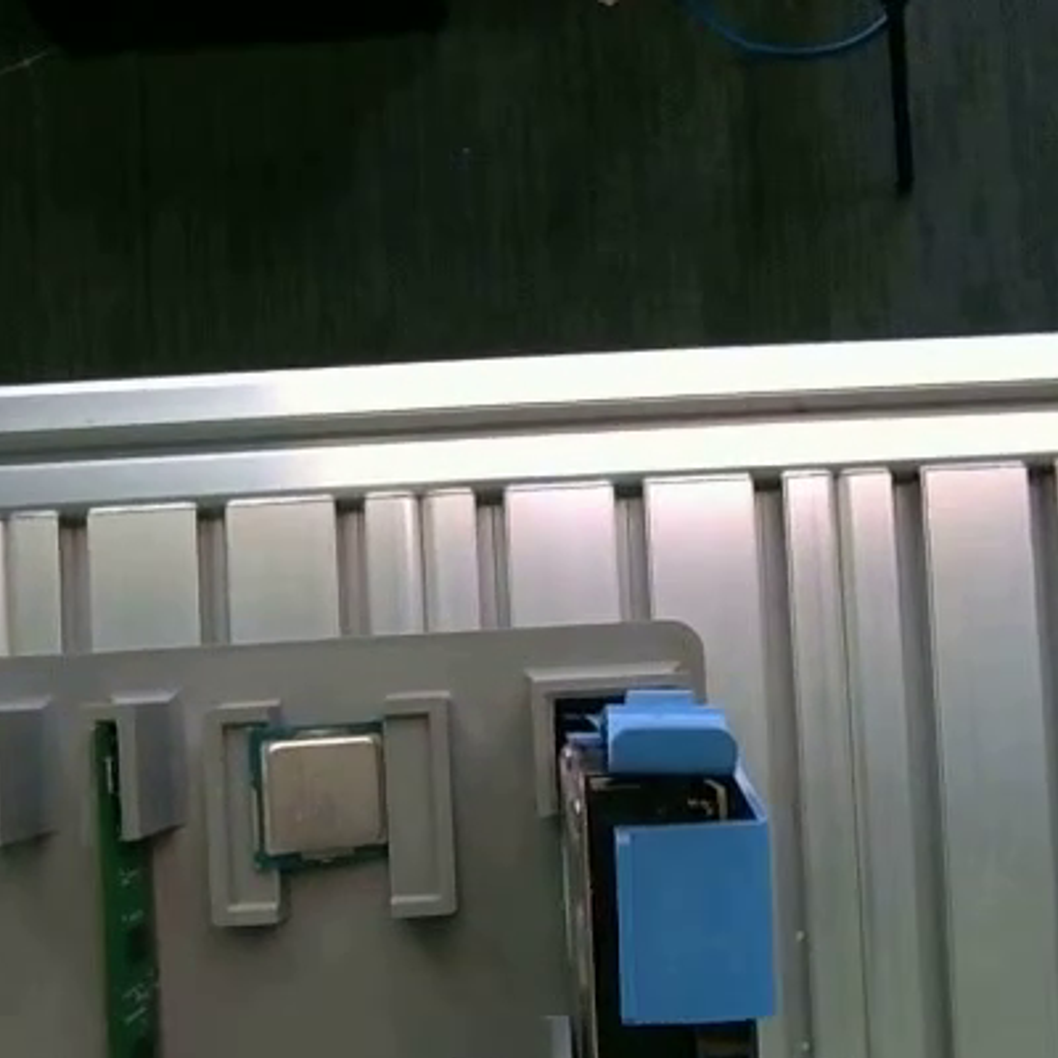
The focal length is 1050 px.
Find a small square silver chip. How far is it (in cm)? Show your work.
Location: (321, 781)
Edge pixels: (263, 794), (382, 794)
Apparent span = 382 − 263 = 119 px
Physical span ≈ 3.1 cm
Depth = focal length × physical span ÷ apparent span = 1050 × 3.1 ÷ 119 = 27.4 cm
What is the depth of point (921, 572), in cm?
29.7
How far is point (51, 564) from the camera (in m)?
0.290
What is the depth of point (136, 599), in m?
0.290
